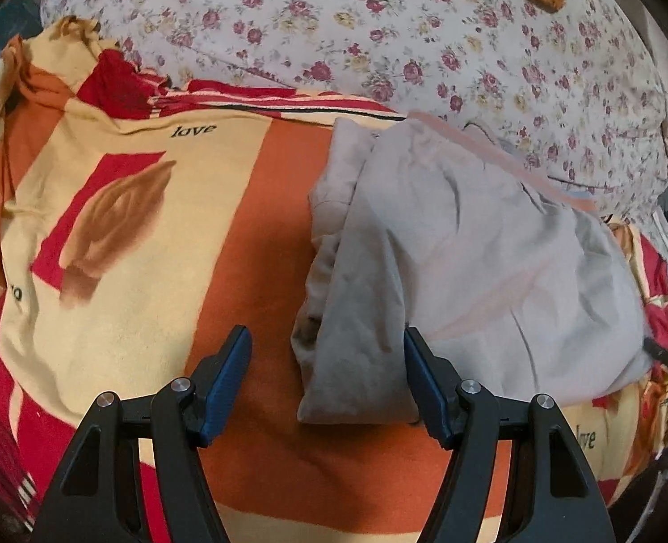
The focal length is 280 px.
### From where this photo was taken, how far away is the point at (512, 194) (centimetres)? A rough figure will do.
20

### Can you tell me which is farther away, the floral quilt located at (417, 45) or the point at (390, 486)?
floral quilt located at (417, 45)

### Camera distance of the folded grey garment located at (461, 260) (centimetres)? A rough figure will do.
14

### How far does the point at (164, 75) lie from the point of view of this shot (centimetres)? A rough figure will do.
24

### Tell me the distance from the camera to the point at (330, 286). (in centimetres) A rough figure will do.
12

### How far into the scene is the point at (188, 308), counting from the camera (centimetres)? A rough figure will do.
13

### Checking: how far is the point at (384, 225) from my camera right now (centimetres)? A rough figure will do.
14

